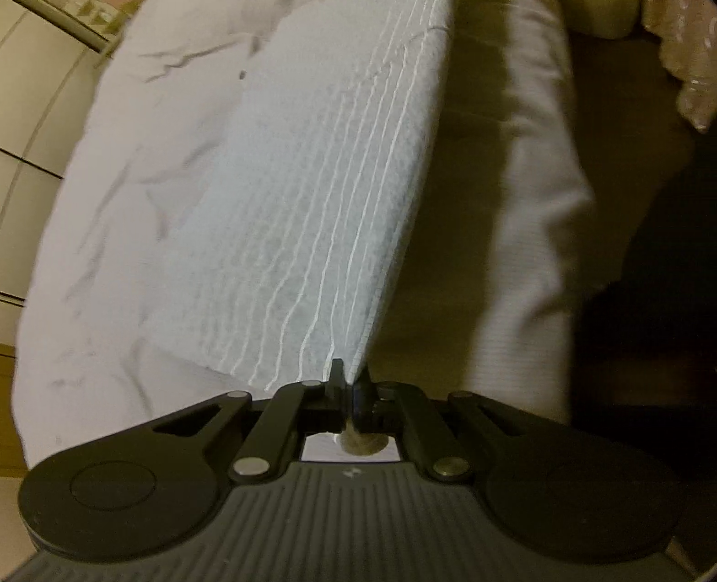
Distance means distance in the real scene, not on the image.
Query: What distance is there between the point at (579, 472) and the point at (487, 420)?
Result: about 29 millimetres
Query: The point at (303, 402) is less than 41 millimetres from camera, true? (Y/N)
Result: N
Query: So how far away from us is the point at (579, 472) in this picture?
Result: about 50 millimetres
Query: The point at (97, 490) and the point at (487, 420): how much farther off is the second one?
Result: about 34 millimetres
